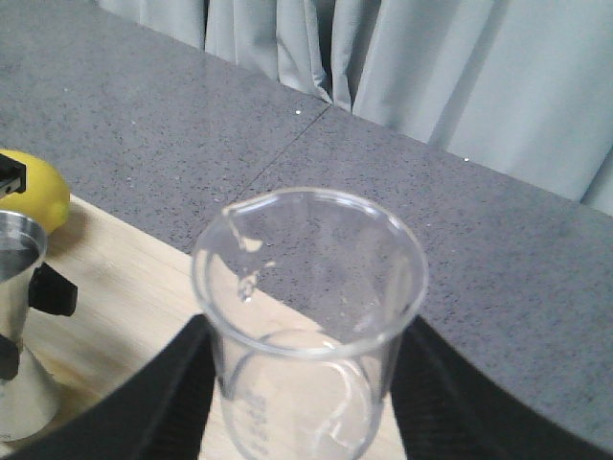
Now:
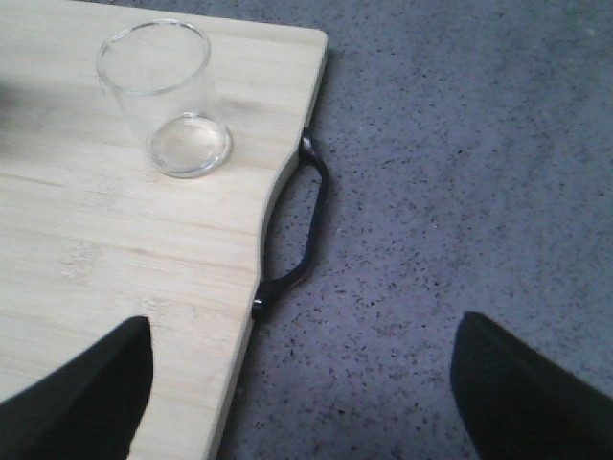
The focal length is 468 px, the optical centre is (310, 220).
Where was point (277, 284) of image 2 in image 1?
out of view
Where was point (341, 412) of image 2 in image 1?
out of view
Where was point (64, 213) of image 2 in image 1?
out of view
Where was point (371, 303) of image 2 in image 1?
out of view
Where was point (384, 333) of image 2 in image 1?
out of view
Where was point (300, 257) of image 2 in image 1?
out of view
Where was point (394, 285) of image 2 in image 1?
out of view
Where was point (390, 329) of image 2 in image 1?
out of view
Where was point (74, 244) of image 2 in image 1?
out of view
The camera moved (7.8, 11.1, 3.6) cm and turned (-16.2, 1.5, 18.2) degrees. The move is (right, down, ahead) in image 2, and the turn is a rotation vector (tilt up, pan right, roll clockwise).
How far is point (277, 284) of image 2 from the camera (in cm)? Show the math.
Same point in image 1: out of view, so can't triangulate
Depth ≈ 21.7 cm
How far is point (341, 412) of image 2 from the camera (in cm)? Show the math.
Same point in image 1: out of view, so can't triangulate
Depth ≈ 19.7 cm
